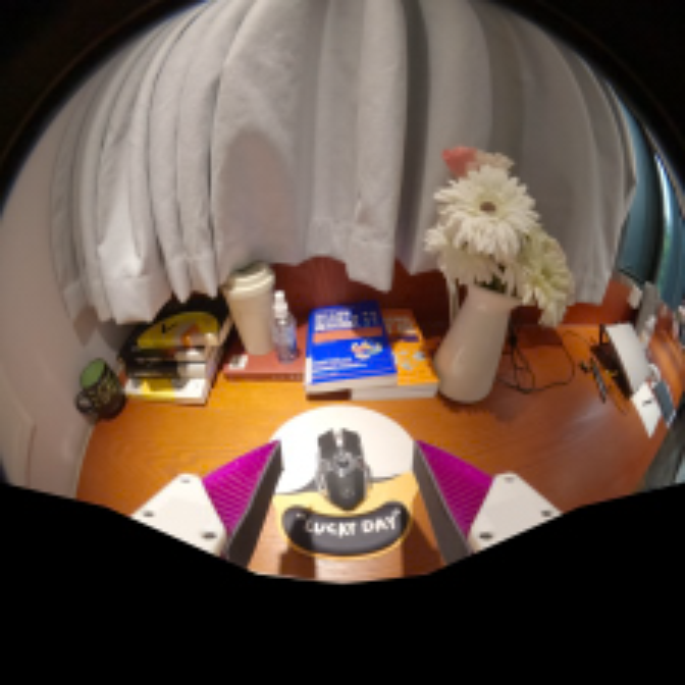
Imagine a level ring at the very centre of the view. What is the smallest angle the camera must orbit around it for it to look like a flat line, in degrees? 40°
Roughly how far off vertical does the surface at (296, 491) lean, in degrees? 87°
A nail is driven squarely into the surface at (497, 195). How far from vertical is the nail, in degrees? 58°
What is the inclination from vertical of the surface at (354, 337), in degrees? 84°
